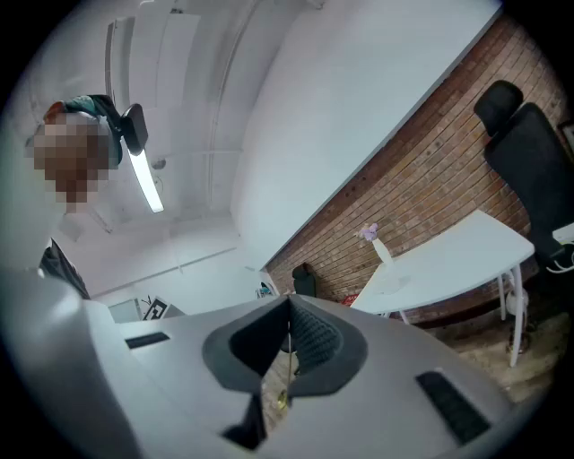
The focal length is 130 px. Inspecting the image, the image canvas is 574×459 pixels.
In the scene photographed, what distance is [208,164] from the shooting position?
1988mm

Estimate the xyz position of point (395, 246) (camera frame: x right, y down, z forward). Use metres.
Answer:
(0.818, 0.137, 0.879)

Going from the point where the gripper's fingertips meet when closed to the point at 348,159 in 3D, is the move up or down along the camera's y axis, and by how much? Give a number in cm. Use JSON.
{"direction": "up", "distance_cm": 55.6}

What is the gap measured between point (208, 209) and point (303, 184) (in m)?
2.629

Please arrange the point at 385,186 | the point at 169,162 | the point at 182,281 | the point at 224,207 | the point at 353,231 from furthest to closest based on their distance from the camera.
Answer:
1. the point at 224,207
2. the point at 182,281
3. the point at 169,162
4. the point at 353,231
5. the point at 385,186

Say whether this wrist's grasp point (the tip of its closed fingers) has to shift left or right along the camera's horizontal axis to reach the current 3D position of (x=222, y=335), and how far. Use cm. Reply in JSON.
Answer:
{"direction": "left", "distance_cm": 2.4}

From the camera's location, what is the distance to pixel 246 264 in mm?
2869

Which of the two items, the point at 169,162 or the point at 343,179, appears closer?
the point at 343,179

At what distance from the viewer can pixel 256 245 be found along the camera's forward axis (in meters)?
2.550

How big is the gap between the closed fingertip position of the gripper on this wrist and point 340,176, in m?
1.041

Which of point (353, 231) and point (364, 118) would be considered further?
point (353, 231)

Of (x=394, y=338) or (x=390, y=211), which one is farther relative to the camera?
(x=390, y=211)

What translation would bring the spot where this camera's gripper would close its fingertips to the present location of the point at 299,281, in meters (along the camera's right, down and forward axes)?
(0.150, 0.652, 1.629)

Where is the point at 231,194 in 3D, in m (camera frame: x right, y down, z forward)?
(-1.288, -0.801, 2.903)

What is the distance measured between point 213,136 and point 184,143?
44.8 cm

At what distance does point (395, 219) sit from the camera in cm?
83.6

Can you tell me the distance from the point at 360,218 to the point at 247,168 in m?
1.855

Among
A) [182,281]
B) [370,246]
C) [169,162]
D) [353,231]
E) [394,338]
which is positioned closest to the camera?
[394,338]

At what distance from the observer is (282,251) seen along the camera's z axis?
214.8 centimetres

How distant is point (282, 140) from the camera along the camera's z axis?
129.6 centimetres

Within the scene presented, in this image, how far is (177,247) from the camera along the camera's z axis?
2429 millimetres

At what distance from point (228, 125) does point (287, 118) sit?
104.2 cm

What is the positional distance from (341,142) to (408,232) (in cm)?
81.8

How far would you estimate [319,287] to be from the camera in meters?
1.681

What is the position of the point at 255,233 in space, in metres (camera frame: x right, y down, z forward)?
(-0.606, 0.080, 2.426)

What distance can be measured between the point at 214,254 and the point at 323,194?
102.99 inches

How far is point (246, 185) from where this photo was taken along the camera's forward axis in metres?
2.227
